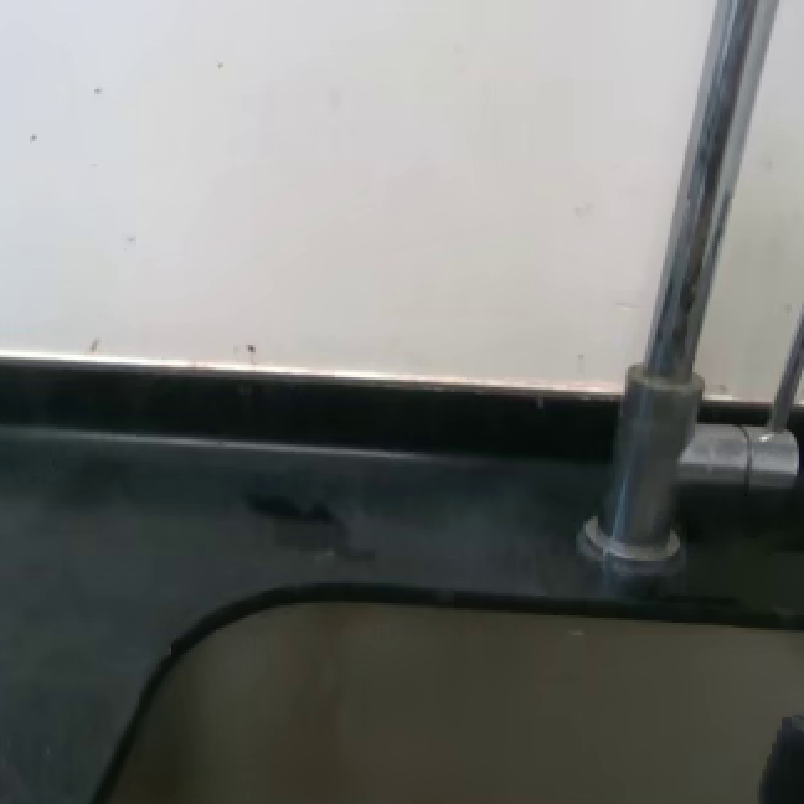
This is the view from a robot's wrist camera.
Q: What distance lies between the faucet at (668, 450) and the tips of the gripper in centimeters?
A: 33.4
